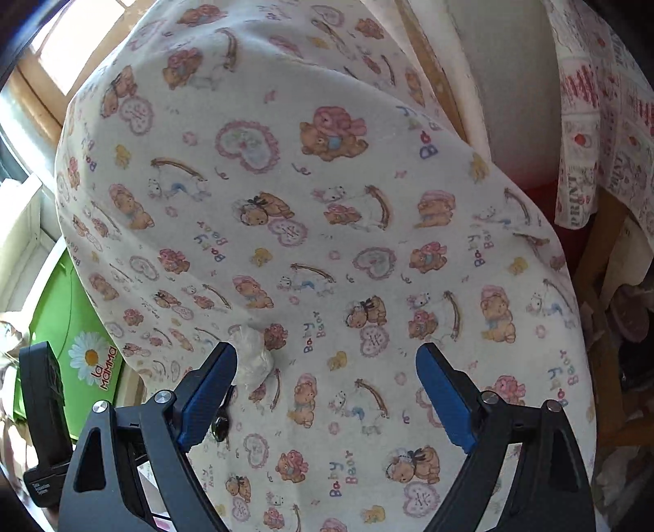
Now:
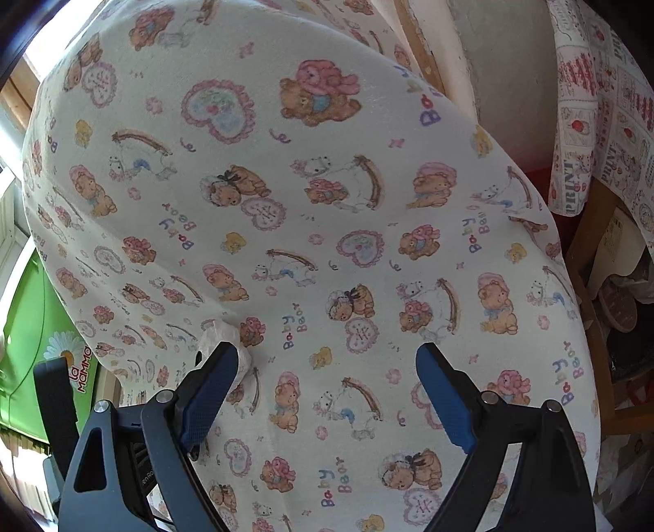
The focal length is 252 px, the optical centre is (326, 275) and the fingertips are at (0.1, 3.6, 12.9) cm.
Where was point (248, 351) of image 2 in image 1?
[271, 354]
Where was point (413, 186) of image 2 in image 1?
[418, 209]
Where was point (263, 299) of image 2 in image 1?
[287, 307]
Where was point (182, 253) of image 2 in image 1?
[214, 264]
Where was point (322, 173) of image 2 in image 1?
[338, 199]
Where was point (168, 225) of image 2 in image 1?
[202, 240]
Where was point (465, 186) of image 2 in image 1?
[465, 209]
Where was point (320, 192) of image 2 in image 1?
[337, 215]
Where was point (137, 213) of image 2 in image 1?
[173, 229]
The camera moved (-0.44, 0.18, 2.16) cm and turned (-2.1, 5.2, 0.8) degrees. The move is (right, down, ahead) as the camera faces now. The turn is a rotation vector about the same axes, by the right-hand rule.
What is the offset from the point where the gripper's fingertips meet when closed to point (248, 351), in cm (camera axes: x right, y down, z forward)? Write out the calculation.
Same point in image 1: (271, 354)
Lens distortion: small
With the camera's turn undone = (271, 354) rotated by (2.1, -5.2, -0.8) degrees = (248, 347)
Shift in y = 347 - 351 = -4 px, too small to triangulate
Estimated depth ≈ 21.5 cm
Right of the camera ≈ -7.1 cm
Down from the camera ≈ 6.9 cm
Offset = (right, down, depth) - fingertips = (-7.1, 6.9, 21.5) - (0.1, 3.6, 12.9) = (-7.2, 3.3, 8.6) cm
Is that point where the fingertips would close? no
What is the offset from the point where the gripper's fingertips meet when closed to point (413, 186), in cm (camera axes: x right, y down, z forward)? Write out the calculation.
Same point in image 1: (418, 209)
Lens distortion: small
With the camera's turn undone = (418, 209) rotated by (2.1, -5.2, -0.8) degrees = (393, 200)
Shift in x = 393 - 413 = -20 px
Pixels from centre = 393 - 326 = 67 px
Depth = (focal length · move right - pixels from centre · move ahead) / shift = (252 · (-0.44) - 67 · 2.16) / (-20) = (-110.88 - 144.72) / (-20) = -255.6 / (-20) = 12.8 cm
Right of the camera ≈ 4.8 cm
Down from the camera ≈ -5.0 cm
Offset = (right, down, depth) - fingertips = (4.8, -5.0, 12.8) - (0.1, 3.6, 12.9) = (4.7, -8.6, -0.1) cm
Is that point where the fingertips would close? no
